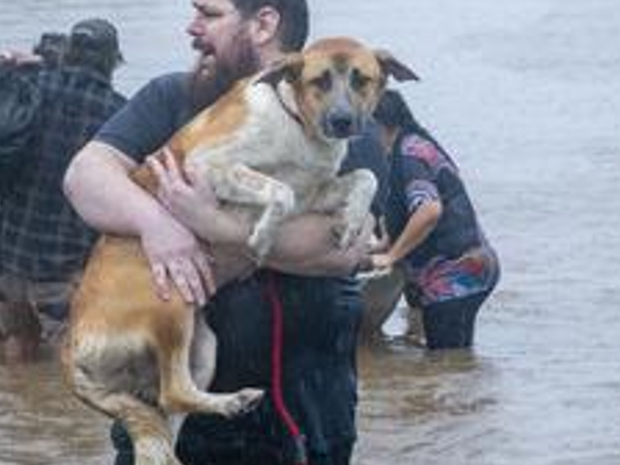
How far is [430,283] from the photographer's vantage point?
12232mm

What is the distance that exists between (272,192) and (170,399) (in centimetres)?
47

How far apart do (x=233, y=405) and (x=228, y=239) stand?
0.32 meters

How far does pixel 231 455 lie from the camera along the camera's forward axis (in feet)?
20.2

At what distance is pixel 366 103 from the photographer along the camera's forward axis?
6.05 metres

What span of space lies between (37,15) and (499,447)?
2831 cm

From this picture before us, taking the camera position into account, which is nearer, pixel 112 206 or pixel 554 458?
pixel 112 206

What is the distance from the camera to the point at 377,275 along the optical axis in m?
12.0

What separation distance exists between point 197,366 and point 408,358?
6.17 metres

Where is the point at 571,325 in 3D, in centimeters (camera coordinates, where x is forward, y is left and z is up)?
(1338, -112, -40)

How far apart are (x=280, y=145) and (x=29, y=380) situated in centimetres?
584

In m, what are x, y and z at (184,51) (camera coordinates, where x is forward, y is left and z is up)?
(31.40, 1.27, 1.83)

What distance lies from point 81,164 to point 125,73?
868 inches

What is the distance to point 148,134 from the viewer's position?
20.7 feet

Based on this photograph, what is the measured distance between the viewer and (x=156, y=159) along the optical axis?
241 inches

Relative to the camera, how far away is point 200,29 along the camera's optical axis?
6239 millimetres

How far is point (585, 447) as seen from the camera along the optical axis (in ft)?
34.7

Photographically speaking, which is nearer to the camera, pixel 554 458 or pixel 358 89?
pixel 358 89

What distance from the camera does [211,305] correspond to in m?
6.17

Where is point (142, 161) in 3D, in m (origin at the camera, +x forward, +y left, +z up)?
(6.26, 0.34, 0.14)
